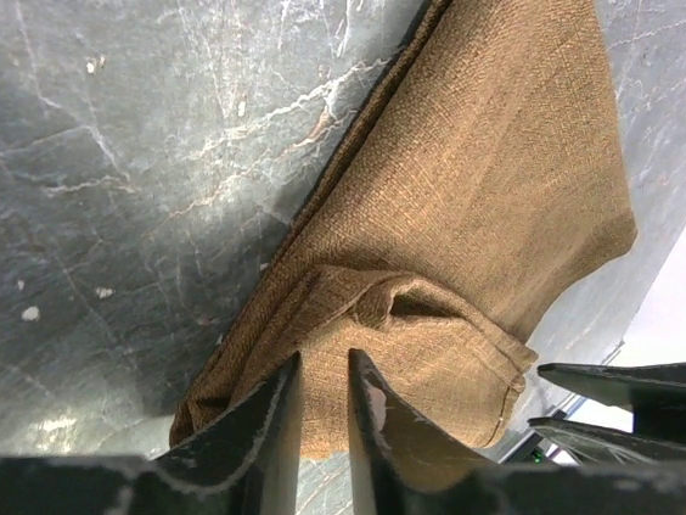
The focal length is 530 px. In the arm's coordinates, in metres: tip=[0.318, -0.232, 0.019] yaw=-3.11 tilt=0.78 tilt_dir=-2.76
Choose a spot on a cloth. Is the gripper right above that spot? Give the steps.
Cloth: at (468, 210)
Spot straight below the gripper: (312, 352)
Offset right in the image: about 0.076 m
Offset up in the image: about 0.019 m
Image right, in the arm's axes = (cos(yaw), sin(yaw)) = (cos(-3.11), sin(-3.11)) = (-1.000, -0.032)
Image up, in the arm's axes = (-sin(yaw), cos(yaw)) = (0.032, -1.000)
Move = offset right * image right + offset up * image up = 0.076 * (-1.000, -0.032) + 0.019 * (0.032, -1.000) = (-0.075, -0.021) m
Target = tip + move = (0.318, -0.232) + (-0.075, -0.021) = (0.243, -0.253) m
Length of the move = sqrt((-0.075)^2 + (-0.021)^2) = 0.078 m
Lined up (within 0.02 m)? 0.078 >= 0.02, so no
